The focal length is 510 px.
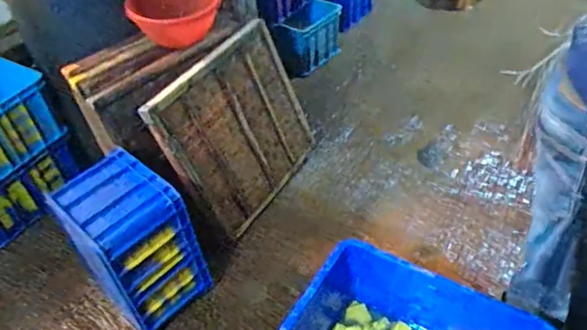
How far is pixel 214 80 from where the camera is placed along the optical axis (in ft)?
5.611

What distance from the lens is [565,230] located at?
98.0 centimetres

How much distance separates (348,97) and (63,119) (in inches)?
49.82

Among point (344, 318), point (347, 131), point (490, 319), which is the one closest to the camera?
point (490, 319)

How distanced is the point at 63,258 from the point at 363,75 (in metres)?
1.622

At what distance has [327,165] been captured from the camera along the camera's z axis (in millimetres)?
2108

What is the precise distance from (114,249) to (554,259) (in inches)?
41.23

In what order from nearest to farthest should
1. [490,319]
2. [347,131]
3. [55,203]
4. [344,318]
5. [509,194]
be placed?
[490,319]
[344,318]
[55,203]
[509,194]
[347,131]

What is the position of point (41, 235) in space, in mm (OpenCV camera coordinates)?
(-918, 258, 1866)

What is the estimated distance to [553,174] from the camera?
96.6cm

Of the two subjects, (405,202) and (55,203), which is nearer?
(55,203)

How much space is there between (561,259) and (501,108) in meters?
1.435

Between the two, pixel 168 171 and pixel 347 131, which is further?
pixel 347 131

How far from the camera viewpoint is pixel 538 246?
105.4 centimetres

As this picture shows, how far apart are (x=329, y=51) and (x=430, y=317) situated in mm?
1741

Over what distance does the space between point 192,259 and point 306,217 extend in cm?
47.8

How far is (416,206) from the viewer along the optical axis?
1.965 m

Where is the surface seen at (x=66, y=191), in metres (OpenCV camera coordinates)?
(-0.685, 0.081, 1.542)

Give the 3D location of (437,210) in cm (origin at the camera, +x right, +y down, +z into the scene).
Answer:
(54.3, 17.3, 194.3)

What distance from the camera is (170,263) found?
5.019 ft

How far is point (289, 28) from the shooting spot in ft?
8.056

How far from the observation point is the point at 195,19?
1699mm

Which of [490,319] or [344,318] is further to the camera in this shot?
[344,318]
